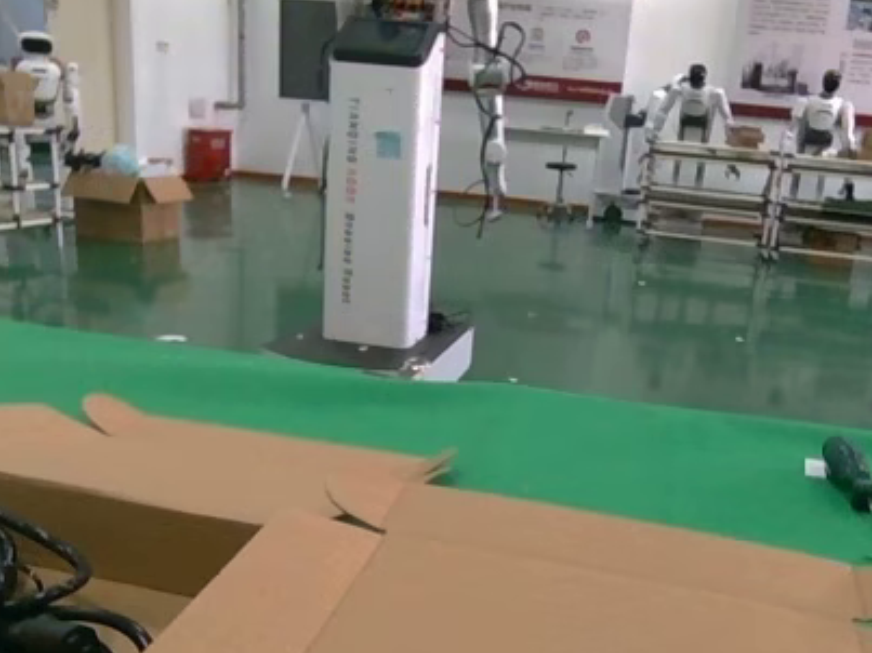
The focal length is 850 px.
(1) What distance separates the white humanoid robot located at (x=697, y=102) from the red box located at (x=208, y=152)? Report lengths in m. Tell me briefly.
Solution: I'd say 3.881 meters.
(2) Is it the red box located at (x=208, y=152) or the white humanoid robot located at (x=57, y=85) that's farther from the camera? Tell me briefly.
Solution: The red box is the farther one.
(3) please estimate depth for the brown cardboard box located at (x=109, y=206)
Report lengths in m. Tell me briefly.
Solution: Roughly 5.038 meters from the viewpoint.
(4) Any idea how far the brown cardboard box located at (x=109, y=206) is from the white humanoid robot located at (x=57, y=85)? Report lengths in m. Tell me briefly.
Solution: Straight line: 0.771 meters.
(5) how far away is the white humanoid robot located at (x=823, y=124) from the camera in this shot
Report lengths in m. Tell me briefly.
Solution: About 6.299 meters from the camera.
